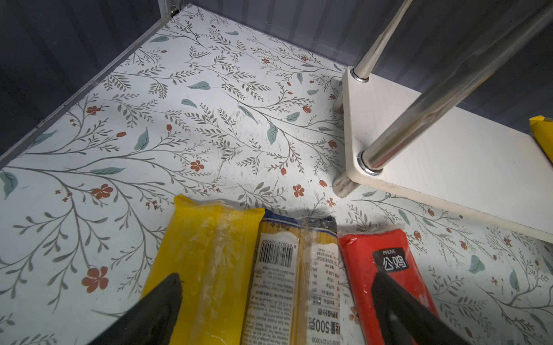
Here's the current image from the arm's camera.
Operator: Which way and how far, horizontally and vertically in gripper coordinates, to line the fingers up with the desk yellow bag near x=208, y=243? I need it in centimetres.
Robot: left 5.8 cm, then down 4.0 cm
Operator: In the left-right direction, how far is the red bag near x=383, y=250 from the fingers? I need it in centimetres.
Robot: right 11.6 cm
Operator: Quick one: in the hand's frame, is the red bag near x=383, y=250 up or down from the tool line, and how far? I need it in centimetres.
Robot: down 7.5 cm
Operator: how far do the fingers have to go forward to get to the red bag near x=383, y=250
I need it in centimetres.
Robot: approximately 8.8 cm
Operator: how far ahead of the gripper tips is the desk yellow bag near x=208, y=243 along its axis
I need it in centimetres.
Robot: approximately 6.5 cm
